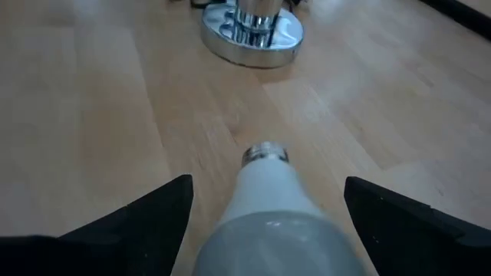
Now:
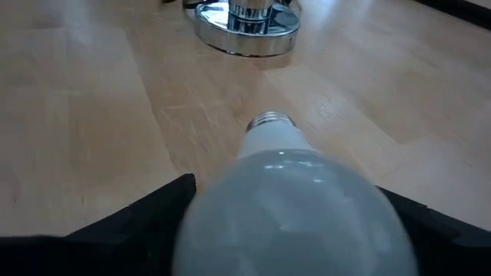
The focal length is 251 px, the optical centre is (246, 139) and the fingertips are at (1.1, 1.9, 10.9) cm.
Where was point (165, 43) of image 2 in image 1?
[171, 47]
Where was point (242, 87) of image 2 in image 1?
[242, 101]
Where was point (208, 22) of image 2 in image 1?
[213, 31]
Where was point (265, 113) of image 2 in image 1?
[262, 143]
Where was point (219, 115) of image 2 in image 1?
[218, 132]
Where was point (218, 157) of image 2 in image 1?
[214, 175]
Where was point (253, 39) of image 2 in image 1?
[256, 52]
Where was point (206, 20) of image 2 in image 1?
[211, 28]
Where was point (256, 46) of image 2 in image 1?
[259, 58]
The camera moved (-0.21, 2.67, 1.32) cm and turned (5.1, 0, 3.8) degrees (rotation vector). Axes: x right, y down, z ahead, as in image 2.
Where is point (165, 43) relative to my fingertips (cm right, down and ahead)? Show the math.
In image 1: (171, 47)
Lens distortion: small
With the camera's turn undone = (171, 47) rotated by (-5.1, 0, -3.8) degrees = (168, 77)
Parallax in y = 77 - 43 = 34 px
Pixels from centre = 77 - 139 = -62 px
Depth = (focal length * move down - pixels from centre * move ahead) / parallax = (251 * 2.67 - (-62) * 1.32) / 34 = (670.17 - (-81.84)) / 34 = 752.01 / 34 = 22.1 cm
Right of the camera = (x - centre x) * depth / focal length = (165 - 246) * 22.1 / 251 = -7.1 cm
Down from the camera = (y - centre y) * depth / focal length = (43 - 139) * 22.1 / 251 = -8.5 cm
Offset = (right, down, depth) - fingertips = (-7.1, -8.5, 22.1) - (1.1, 1.9, 10.9) = (-8.2, -10.4, 11.2) cm
Would the fingertips close on that exact spot? no
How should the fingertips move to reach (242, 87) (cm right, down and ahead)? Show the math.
In image 1: (242, 101)
Lens distortion: small
With the camera's turn undone = (242, 101) rotated by (-5.1, 0, -3.8) degrees = (240, 124)
Parallax in y = 124 - 87 = 37 px
Pixels from centre = 124 - 139 = -15 px
Depth = (focal length * move down - pixels from centre * move ahead) / parallax = (251 * 2.67 - (-15) * 1.32) / 37 = (670.17 - (-19.8)) / 37 = 689.97 / 37 = 18.6 cm
Right of the camera = (x - centre x) * depth / focal length = (242 - 246) * 18.6 / 251 = -0.3 cm
Down from the camera = (y - centre y) * depth / focal length = (87 - 139) * 18.6 / 251 = -3.9 cm
Offset = (right, down, depth) - fingertips = (-0.3, -3.9, 18.6) - (1.1, 1.9, 10.9) = (-1.4, -5.8, 7.7) cm
Would the fingertips close on that exact spot? no
